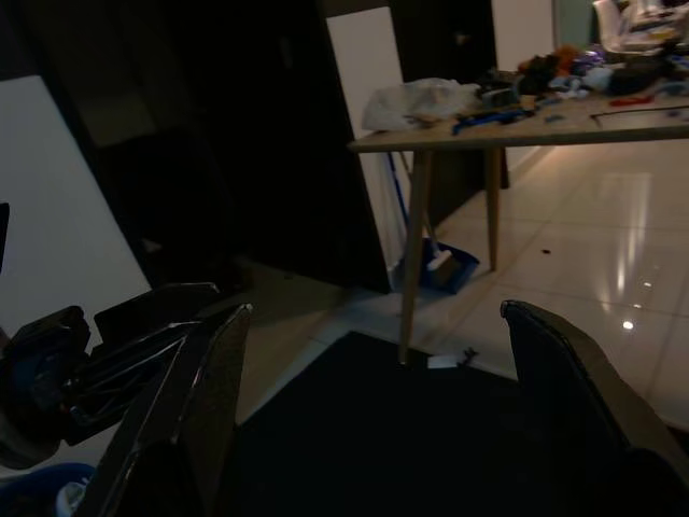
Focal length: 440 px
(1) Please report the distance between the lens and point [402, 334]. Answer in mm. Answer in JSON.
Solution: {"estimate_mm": 1317}
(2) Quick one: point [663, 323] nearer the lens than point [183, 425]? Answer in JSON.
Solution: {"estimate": false}
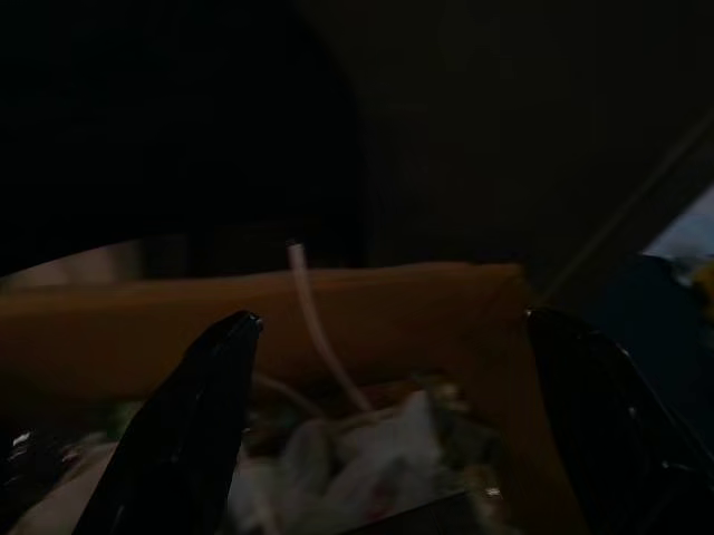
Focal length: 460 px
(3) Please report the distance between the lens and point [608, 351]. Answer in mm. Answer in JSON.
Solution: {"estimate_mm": 85}
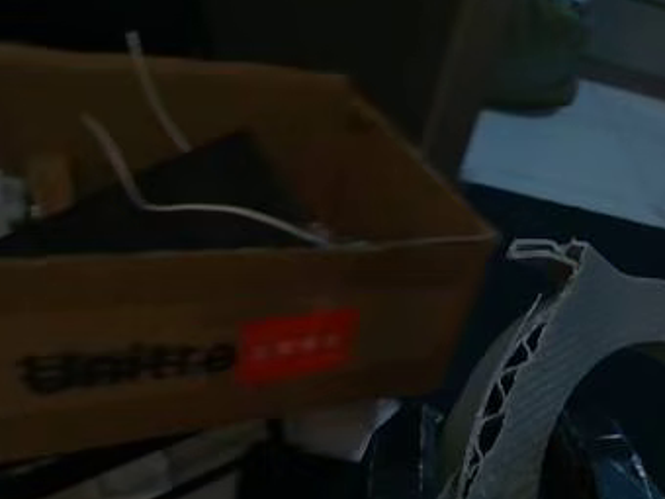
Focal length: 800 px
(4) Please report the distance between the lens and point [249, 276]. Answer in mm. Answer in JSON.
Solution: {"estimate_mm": 569}
